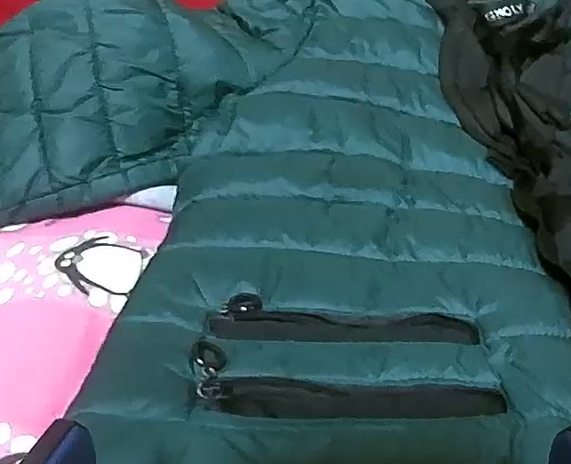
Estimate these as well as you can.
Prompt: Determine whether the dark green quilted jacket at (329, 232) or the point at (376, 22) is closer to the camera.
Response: the dark green quilted jacket at (329, 232)

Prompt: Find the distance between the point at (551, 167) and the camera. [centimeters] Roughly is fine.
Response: 32 cm

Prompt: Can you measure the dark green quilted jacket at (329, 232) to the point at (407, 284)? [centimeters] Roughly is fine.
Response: 5 cm

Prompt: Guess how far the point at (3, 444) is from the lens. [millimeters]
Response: 176 mm

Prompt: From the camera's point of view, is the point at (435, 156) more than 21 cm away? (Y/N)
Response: Y

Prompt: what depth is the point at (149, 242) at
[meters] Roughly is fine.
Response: 0.30 m

